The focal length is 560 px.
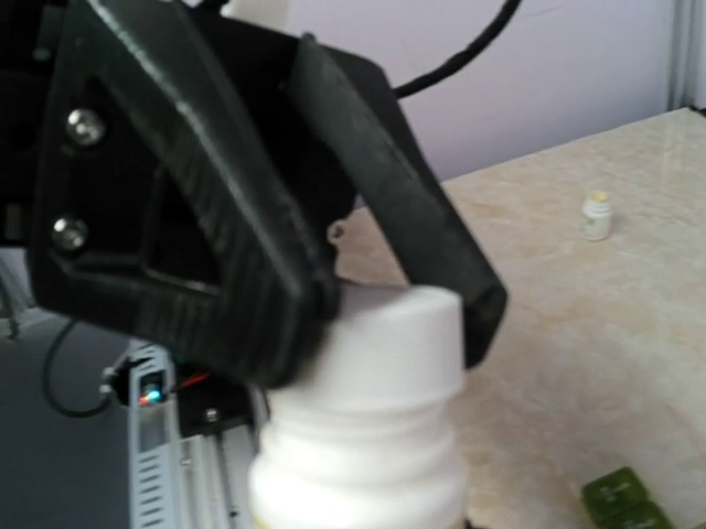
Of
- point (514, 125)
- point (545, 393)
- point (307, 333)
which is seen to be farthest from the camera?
point (514, 125)

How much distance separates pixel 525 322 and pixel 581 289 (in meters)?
0.072

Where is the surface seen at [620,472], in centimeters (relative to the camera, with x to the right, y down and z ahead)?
(18.4, 14.0, 34.5)

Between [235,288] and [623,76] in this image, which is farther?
[623,76]

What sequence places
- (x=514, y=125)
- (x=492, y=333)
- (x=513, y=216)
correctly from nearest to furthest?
(x=492, y=333) → (x=513, y=216) → (x=514, y=125)

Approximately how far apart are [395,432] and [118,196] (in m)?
0.067

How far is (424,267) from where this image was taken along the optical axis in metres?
0.091

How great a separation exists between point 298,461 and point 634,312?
49.6 cm

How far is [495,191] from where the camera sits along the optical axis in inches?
26.96

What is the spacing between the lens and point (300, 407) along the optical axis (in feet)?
0.227

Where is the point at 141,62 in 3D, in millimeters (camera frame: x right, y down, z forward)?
(-31, -30, 79)

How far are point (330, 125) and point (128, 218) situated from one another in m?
0.044

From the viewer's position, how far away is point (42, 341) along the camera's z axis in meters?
0.621

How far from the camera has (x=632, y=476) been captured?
34.0 cm

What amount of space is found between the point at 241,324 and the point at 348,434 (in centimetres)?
1.9

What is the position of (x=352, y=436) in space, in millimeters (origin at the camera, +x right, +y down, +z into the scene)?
(1, 21, 68)

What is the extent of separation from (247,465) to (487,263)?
0.402 metres

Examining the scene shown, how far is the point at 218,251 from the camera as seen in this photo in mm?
70

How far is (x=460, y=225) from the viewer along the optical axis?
91mm

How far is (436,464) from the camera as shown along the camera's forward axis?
0.072m

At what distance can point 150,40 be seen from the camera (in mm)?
83

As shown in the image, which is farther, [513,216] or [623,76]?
[623,76]

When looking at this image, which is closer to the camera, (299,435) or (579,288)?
(299,435)
